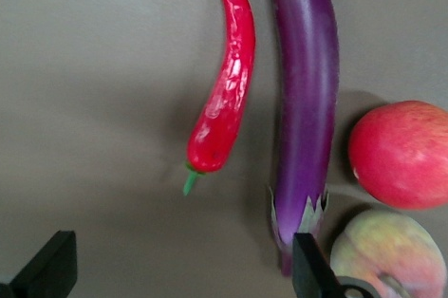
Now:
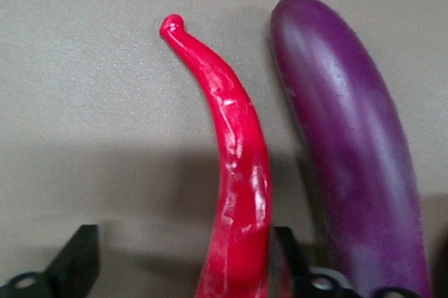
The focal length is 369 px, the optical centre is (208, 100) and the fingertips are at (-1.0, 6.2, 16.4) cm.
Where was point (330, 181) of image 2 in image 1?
[288, 63]
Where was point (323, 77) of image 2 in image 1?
[296, 1]
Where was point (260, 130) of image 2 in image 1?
[253, 28]
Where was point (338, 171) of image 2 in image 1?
[293, 57]
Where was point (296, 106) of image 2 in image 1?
[277, 16]
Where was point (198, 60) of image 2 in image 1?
out of view
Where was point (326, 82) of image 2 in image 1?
[297, 4]
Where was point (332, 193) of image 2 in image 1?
[288, 70]
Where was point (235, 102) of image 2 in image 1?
[241, 7]
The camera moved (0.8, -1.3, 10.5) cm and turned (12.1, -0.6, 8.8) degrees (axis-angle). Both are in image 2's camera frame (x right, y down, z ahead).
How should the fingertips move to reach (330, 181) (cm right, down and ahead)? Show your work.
Same point in image 1: (288, 63)
Lens distortion: small
Without the rotation = (288, 63) rotated by (-12.1, 0.6, -8.8) degrees = (291, 129)
Parallax in y = 129 - 181 = -52 px
Pixels from centre = 129 - 100 = 29 px
Depth = (focal length × move down - pixels from centre × move ahead) / parallax = (369 × (-1.3) - 29 × 10.5) / (-52) = (-479.7 - 304.5) / (-52) = -784.2 / (-52) = 15.1 cm
Right of the camera = (x - centre x) × depth / focal length = (330 - 208) × 15.1 / 369 = 5.0 cm
Down from the camera = (y - centre y) × depth / focal length = (181 - 100) × 15.1 / 369 = 3.3 cm
Offset = (right, down, depth) - fingertips = (5.0, 3.3, 15.1) - (-1.0, 6.2, 16.4) = (6.0, -2.9, -1.3) cm
If I closed now, would that point be between the fingertips? no
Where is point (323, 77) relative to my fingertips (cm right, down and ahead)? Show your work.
Same point in image 1: (296, 1)
Lens distortion: small
Without the rotation = (296, 1) rotated by (-12.1, 0.6, -8.8) degrees = (287, 69)
Parallax in x = 287 - 323 = -36 px
Pixels from centre = 287 - 208 = 79 px
Depth = (focal length × move right - pixels from centre × move ahead) / parallax = (369 × 0.8 - 79 × 10.5) / (-36) = (295.2 - 829.5) / (-36) = -534.3 / (-36) = 14.8 cm
Right of the camera = (x - centre x) × depth / focal length = (323 - 208) × 14.8 / 369 = 4.6 cm
Down from the camera = (y - centre y) × depth / focal length = (77 - 100) × 14.8 / 369 = -0.9 cm
Offset = (right, down, depth) - fingertips = (4.6, -0.9, 14.8) - (-1.0, 6.2, 16.4) = (5.6, -7.1, -1.6) cm
If I closed now, would that point be between the fingertips? no
